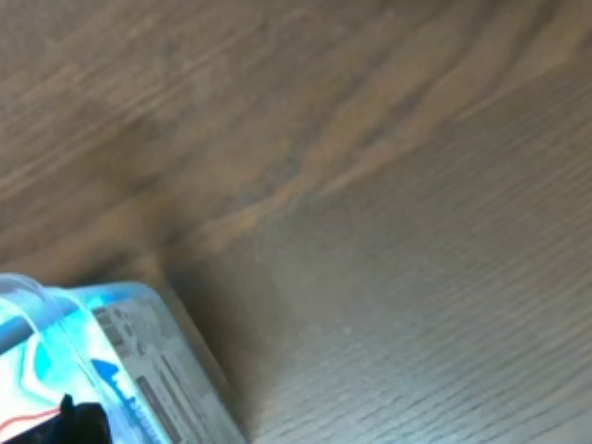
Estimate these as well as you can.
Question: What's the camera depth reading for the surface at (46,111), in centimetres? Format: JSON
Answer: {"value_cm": 33.7}

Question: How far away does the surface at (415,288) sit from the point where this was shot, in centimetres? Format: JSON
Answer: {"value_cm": 29.0}

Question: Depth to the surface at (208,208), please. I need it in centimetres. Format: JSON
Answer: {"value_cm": 31.6}

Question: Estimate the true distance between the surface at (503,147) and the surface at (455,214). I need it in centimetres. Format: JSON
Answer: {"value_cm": 3.8}

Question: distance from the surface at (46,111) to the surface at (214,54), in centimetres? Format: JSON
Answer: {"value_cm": 9.0}

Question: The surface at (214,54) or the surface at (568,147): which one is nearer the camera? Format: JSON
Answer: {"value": "surface at (568,147)"}

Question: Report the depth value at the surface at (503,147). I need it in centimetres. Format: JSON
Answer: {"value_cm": 27.8}

